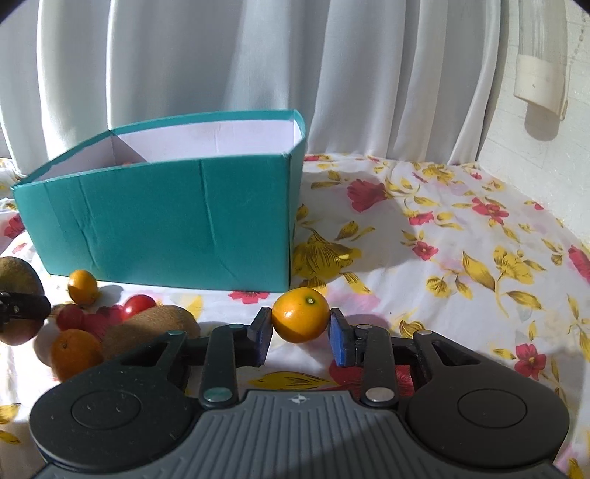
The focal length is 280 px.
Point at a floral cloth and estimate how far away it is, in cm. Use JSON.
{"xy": [406, 247], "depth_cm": 26.8}
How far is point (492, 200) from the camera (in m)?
0.378
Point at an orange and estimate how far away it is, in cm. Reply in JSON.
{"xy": [299, 311], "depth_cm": 12.6}
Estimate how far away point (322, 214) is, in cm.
31.5
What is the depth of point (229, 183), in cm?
16.1
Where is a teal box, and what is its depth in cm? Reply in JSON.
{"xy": [187, 200], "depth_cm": 16.6}
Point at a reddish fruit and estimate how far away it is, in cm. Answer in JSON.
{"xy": [138, 303], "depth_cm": 17.1}
